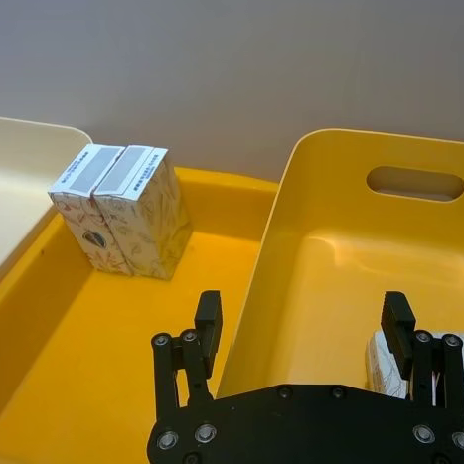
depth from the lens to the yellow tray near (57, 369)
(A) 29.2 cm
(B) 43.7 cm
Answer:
A
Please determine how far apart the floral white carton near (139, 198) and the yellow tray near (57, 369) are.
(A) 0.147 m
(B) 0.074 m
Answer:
A
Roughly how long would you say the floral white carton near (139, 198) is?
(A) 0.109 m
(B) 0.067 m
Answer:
A
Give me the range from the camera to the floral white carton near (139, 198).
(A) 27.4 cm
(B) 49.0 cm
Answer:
A
